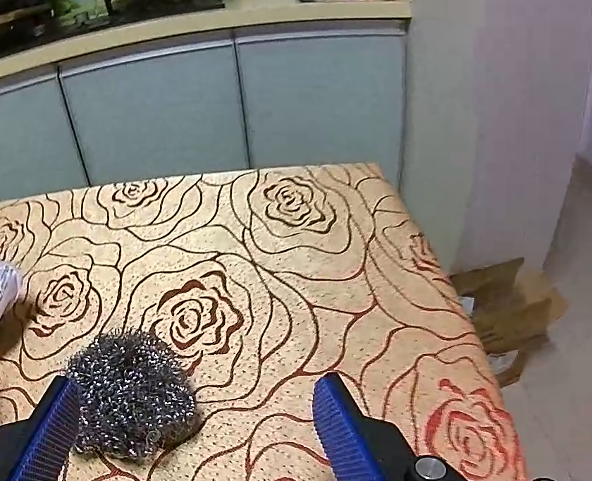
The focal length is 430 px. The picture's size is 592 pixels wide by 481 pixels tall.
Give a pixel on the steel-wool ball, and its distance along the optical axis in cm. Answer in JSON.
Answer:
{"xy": [132, 402], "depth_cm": 16.4}

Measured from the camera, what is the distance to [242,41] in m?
0.810

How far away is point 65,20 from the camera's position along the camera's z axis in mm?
1018

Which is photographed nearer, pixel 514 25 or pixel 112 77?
pixel 514 25

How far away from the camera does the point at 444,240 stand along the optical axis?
37.10 inches

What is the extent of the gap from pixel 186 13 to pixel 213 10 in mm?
56

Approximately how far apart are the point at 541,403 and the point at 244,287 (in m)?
1.014

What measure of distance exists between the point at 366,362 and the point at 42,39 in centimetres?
97.3

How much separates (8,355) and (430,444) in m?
0.245

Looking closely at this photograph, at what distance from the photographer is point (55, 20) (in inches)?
41.98

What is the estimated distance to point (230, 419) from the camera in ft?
0.636

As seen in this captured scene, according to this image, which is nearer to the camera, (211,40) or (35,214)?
(35,214)

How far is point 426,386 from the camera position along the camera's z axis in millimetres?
209

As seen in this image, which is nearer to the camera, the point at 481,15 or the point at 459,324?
the point at 459,324

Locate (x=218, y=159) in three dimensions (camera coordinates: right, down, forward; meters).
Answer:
(-0.166, -0.181, 0.941)

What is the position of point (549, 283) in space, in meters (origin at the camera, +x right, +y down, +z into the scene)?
(0.615, 0.084, 0.908)

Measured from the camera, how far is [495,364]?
90.1 centimetres

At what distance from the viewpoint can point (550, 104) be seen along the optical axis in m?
0.735
